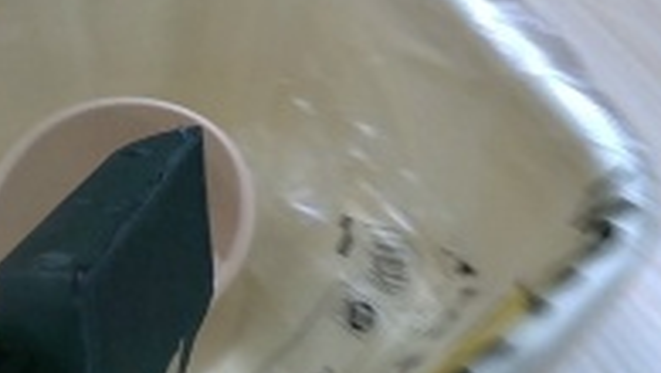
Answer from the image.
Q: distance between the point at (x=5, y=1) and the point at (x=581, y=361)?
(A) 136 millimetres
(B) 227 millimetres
B
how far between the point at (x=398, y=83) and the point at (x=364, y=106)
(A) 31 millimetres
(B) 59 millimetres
A
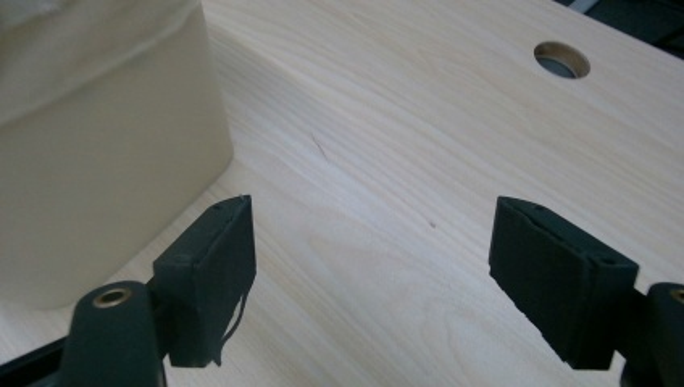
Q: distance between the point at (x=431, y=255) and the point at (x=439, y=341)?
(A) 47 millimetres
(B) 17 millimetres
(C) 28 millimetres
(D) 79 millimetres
A
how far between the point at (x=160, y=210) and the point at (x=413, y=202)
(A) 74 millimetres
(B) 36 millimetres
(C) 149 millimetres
C
